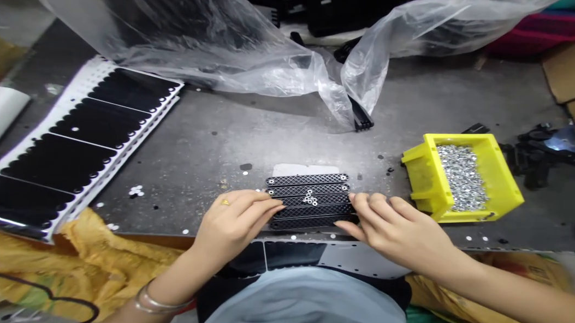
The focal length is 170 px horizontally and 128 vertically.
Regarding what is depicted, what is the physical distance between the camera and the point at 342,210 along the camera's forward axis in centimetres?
25.2

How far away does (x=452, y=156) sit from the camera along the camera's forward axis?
0.893 ft

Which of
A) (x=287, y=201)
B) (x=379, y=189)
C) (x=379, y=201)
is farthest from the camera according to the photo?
(x=379, y=189)

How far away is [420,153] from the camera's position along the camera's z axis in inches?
10.95

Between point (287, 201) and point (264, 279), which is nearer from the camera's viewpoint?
point (287, 201)

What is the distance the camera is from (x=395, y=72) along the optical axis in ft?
1.364

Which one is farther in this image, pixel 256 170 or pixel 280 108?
pixel 280 108

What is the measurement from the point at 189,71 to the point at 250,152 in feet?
0.764

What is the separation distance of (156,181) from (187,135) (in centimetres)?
11.9

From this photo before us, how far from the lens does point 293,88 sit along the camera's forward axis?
321mm

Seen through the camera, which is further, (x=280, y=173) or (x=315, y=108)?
(x=315, y=108)

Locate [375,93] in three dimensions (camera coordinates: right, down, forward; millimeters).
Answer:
(186, -187, 367)

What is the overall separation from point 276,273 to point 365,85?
520 millimetres

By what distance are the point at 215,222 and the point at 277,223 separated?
90 mm

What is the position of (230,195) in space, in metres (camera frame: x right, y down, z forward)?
(-0.071, 0.057, 0.217)

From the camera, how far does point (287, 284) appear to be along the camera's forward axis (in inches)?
11.17

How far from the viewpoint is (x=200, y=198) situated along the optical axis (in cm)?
29.8

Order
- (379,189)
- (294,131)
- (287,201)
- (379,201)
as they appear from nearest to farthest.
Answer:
(379,201)
(287,201)
(379,189)
(294,131)

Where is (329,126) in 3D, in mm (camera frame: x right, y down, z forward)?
(86, -94, 355)

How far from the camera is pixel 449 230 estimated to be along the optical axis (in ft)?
0.900

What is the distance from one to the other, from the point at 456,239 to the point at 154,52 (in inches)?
28.30

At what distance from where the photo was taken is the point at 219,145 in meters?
0.336

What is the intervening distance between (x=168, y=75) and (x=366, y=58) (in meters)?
0.370
